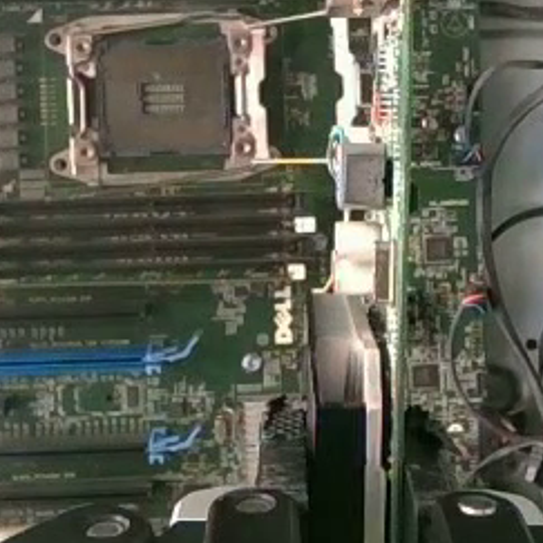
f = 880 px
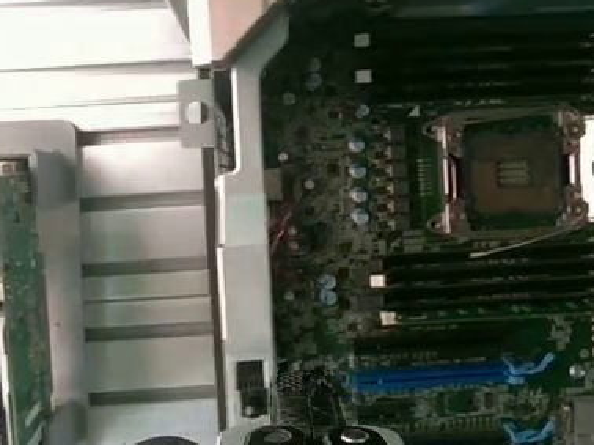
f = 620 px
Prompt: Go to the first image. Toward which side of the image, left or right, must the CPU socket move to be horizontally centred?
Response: Right.

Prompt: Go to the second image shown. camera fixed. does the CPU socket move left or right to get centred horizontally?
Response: Left.

